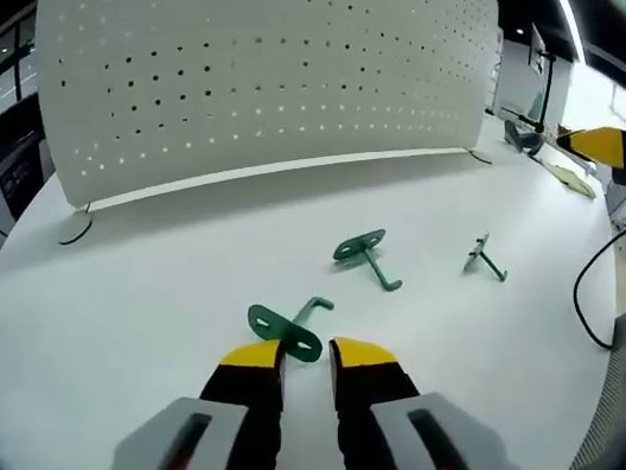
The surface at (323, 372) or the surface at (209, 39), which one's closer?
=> the surface at (323, 372)
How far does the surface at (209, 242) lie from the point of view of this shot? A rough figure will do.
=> around 7 inches
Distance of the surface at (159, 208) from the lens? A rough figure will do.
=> around 9 inches
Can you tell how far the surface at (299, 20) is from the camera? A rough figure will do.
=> around 7 inches
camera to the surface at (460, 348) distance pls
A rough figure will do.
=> around 5 inches
